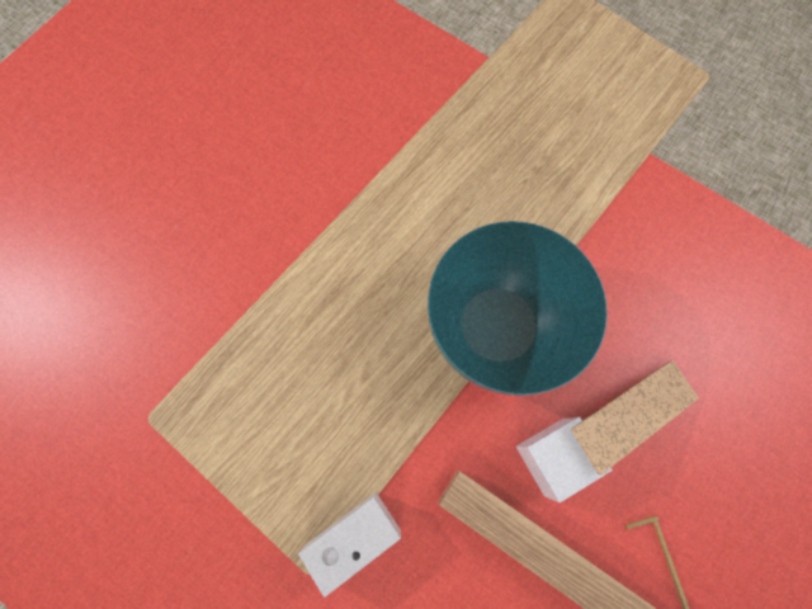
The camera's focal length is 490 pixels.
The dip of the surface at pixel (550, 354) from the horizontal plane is 50 degrees.
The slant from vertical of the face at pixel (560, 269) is 21 degrees.
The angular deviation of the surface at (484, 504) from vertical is 90 degrees.
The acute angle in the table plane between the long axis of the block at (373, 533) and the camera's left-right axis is 35 degrees.
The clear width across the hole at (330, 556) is 1.4 cm.
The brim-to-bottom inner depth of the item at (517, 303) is 7.7 cm.
